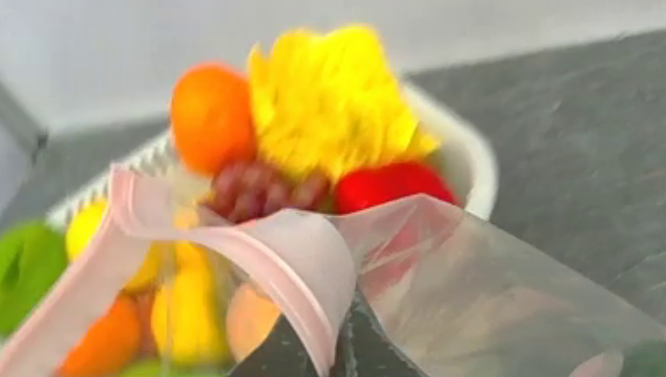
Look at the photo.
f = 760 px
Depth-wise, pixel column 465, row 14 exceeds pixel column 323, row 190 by 25.9 cm.
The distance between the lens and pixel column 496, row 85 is 72.0 cm.
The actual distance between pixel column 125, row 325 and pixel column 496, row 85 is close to 40.4 cm.
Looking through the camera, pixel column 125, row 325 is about 54.2 cm away.
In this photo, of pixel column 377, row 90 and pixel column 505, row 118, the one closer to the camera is pixel column 377, row 90.
